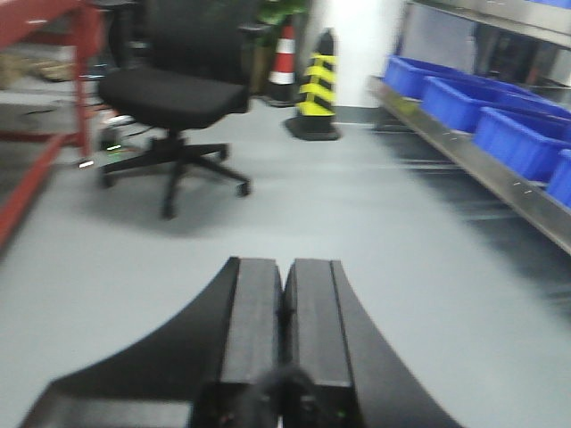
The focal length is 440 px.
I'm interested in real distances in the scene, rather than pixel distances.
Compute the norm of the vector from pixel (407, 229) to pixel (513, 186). roughly 0.43 m
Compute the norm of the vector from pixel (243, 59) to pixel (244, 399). roughly 1.87 m
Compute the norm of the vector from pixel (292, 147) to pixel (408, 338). roughly 1.43 m
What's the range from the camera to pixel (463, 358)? roughly 1.29 m
